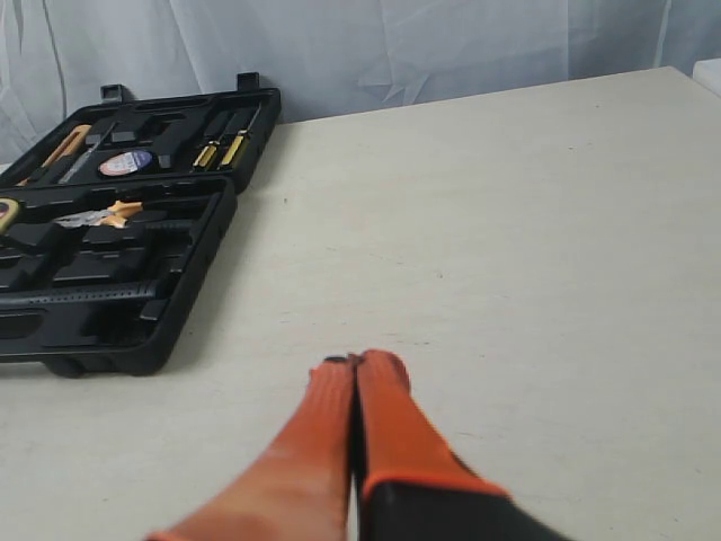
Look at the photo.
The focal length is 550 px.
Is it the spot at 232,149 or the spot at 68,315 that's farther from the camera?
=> spot at 232,149
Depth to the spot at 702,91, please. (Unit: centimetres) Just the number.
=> 56.6
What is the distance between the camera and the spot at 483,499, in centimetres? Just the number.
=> 6.8
